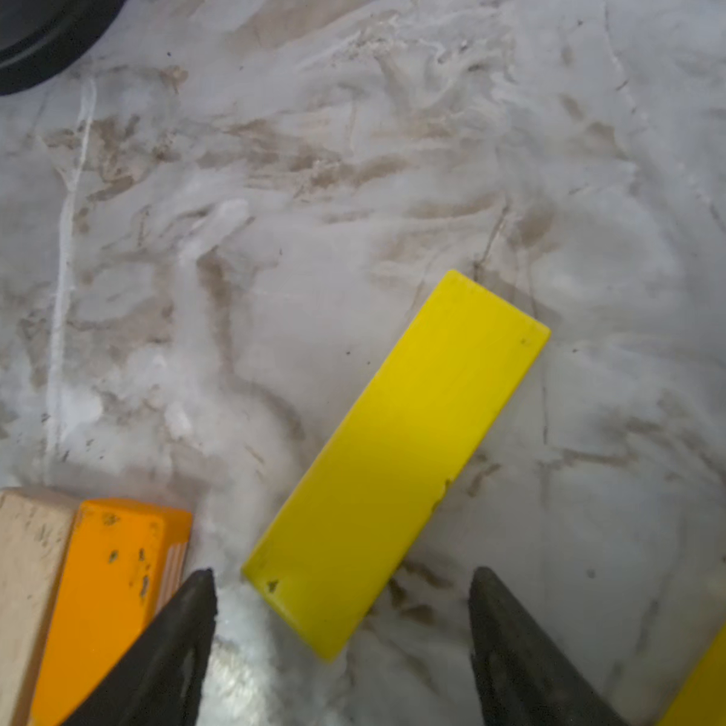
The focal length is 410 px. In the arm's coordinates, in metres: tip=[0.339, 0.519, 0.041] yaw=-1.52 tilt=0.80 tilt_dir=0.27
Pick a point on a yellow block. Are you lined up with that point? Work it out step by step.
Yellow block: pixel (397, 452)
Where the gripper would land if lowered straight down: (345, 592)
Error right in the image ≈ 0.014 m
Error up in the image ≈ 0.029 m
Image right, in the arm's axes = (cos(yaw), sin(yaw)) = (cos(-1.52), sin(-1.52)) = (0.051, -0.999)
Image up, in the arm's axes = (-sin(yaw), cos(yaw)) = (0.999, 0.051)
Move = error right × image right + error up × image up = 0.014 × (0.051, -0.999) + 0.029 × (0.999, 0.051) = (0.030, -0.013) m
Goal = tip + move = (0.339, 0.519) + (0.030, -0.013) = (0.369, 0.506) m
Distance to move = √(0.030² + (-0.013)²) = 0.033 m
Lined up (within 0.02 m)? 0.033 ≥ 0.02, so no
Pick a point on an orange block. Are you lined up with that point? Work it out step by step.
Orange block: pixel (113, 585)
Where the gripper would land if lowered straight down: (345, 592)
Error right in the image ≈ -0.061 m
Error up in the image ≈ -0.002 m
Image right, in the arm's axes = (cos(yaw), sin(yaw)) = (cos(-1.52), sin(-1.52)) = (0.051, -0.999)
Image up, in the arm's axes = (-sin(yaw), cos(yaw)) = (0.999, 0.051)
Move = error right × image right + error up × image up = -0.061 × (0.051, -0.999) + (-0.002) × (0.999, 0.051) = (-0.005, 0.061) m
Goal = tip + move = (0.339, 0.519) + (-0.005, 0.061) = (0.334, 0.580) m
Distance to move = √((-0.005)² + 0.061²) = 0.061 m
Lined up (within 0.02 m)? 0.061 ≥ 0.02, so no
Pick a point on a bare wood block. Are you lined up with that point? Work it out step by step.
Bare wood block: pixel (1, 597)
Where the gripper would land if lowered straight down: (345, 592)
Error right in the image ≈ -0.096 m
Error up in the image ≈ -0.006 m
Image right, in the arm's axes = (cos(yaw), sin(yaw)) = (cos(-1.52), sin(-1.52)) = (0.051, -0.999)
Image up, in the arm's axes = (-sin(yaw), cos(yaw)) = (0.999, 0.051)
Move = error right × image right + error up × image up = -0.096 × (0.051, -0.999) + (-0.006) × (0.999, 0.051) = (-0.011, 0.096) m
Goal = tip + move = (0.339, 0.519) + (-0.011, 0.096) = (0.328, 0.615) m
Distance to move = √((-0.011)² + 0.096²) = 0.097 m
Lined up (within 0.02 m)? 0.097 ≥ 0.02, so no
